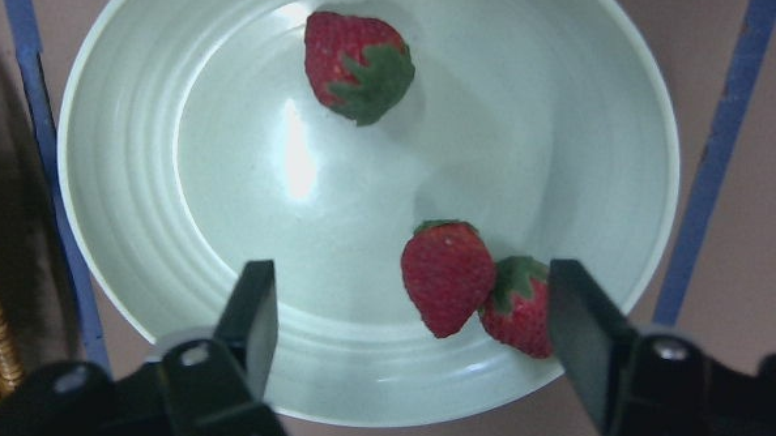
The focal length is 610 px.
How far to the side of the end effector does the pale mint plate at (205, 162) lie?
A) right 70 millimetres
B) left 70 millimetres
B
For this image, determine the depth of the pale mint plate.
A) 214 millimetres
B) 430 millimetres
A
